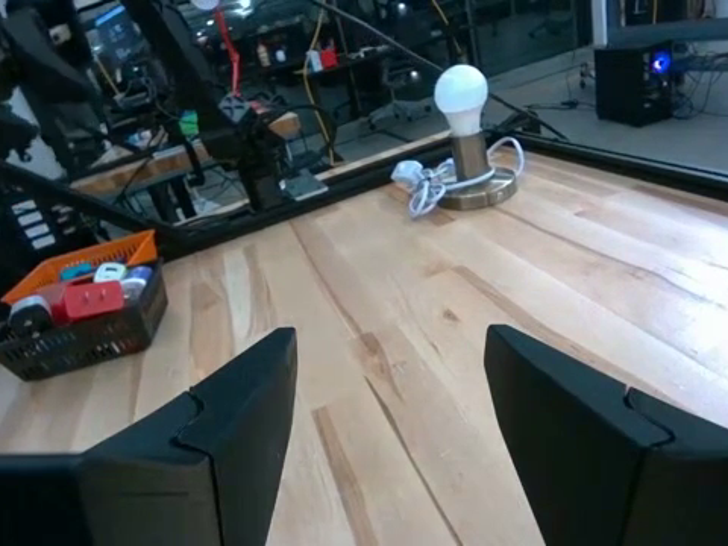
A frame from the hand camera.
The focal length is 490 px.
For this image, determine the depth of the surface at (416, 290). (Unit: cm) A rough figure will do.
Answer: 44 centimeters.
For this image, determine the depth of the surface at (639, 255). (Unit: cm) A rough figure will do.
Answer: 40 centimeters.
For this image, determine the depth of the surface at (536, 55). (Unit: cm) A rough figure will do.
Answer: 461 centimeters.
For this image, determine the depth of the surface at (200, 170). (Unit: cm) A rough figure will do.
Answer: 161 centimeters.
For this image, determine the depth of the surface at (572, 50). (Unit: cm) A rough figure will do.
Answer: 460 centimeters.
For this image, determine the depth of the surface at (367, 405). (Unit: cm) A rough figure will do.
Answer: 33 centimeters.
